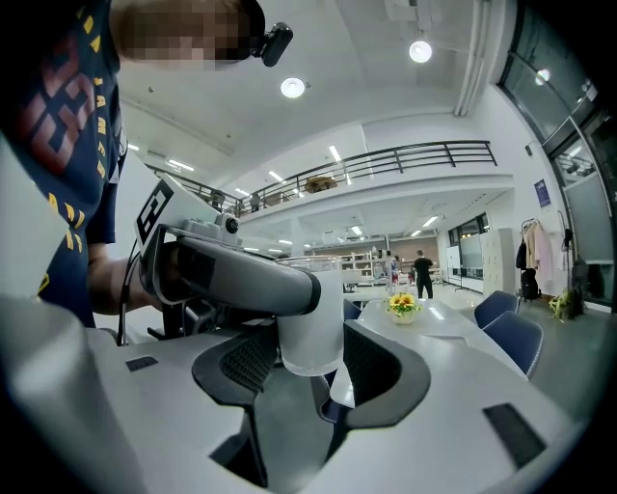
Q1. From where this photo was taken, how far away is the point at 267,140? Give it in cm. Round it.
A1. 413 centimetres

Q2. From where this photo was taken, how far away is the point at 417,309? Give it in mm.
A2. 672 millimetres

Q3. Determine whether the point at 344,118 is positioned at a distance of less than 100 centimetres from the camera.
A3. Nope

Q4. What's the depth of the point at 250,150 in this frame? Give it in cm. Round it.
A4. 448 centimetres

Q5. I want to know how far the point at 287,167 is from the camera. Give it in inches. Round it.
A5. 236 inches

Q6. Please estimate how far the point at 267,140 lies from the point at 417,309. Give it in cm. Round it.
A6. 565 centimetres

